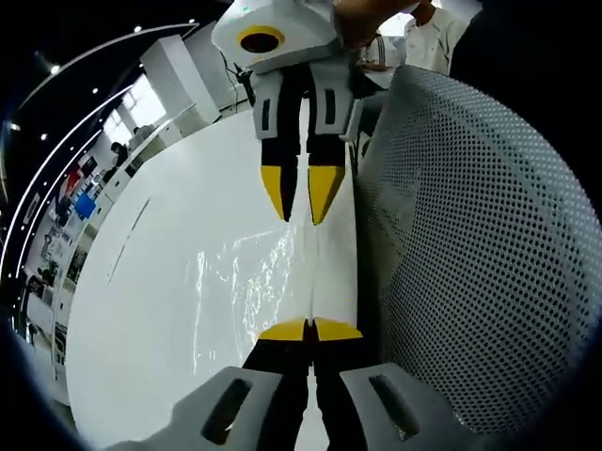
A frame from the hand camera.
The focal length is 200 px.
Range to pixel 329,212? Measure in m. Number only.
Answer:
0.242
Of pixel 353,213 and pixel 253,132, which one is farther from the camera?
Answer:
pixel 253,132
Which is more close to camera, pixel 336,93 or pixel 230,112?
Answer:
pixel 336,93
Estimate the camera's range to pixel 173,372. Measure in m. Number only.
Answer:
0.157
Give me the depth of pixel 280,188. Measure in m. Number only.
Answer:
0.158
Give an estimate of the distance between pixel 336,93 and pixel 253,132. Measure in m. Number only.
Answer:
0.438
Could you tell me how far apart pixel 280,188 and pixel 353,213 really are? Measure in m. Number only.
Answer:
0.106
